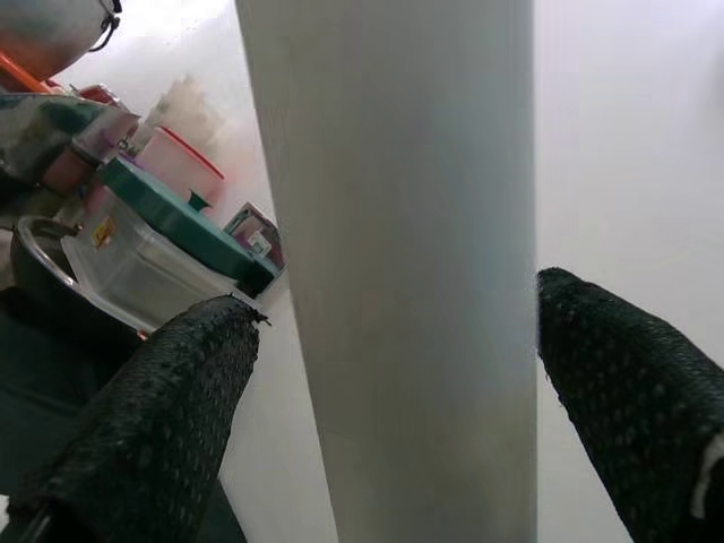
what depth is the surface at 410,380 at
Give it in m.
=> About 0.080 m.
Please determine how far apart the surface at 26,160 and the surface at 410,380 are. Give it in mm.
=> About 1036 mm.
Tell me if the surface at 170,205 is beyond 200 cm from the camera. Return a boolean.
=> False
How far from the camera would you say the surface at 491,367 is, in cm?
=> About 7.9 cm.
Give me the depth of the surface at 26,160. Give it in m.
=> About 0.857 m.
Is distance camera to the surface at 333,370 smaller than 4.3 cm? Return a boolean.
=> False
